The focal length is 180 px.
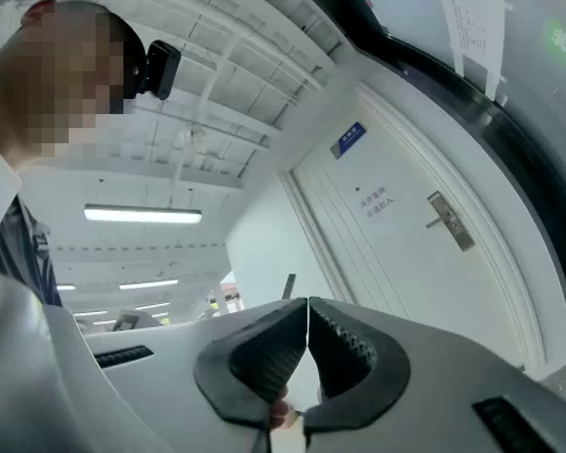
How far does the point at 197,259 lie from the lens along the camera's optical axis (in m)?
3.128

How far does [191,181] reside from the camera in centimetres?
170.0

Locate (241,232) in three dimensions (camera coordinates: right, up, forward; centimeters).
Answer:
(-46.6, -6.8, 197.6)

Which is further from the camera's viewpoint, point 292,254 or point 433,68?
point 292,254

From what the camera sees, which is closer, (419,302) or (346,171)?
(419,302)

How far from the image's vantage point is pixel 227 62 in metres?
0.996

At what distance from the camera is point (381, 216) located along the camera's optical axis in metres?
0.920

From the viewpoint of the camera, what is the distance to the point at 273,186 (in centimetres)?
159.5

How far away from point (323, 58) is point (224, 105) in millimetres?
919

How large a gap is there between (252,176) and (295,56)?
124.4 cm

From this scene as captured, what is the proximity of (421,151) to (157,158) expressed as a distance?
211.0 centimetres

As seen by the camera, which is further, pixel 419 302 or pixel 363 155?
pixel 363 155

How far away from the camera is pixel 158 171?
148.4cm

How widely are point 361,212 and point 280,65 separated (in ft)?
4.403

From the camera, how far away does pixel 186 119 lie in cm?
124.9

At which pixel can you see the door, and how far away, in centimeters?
(393,267), 86.4 centimeters

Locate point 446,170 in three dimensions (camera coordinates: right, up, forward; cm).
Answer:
(78.7, 25.9, 61.6)

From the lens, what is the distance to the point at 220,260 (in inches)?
136.86
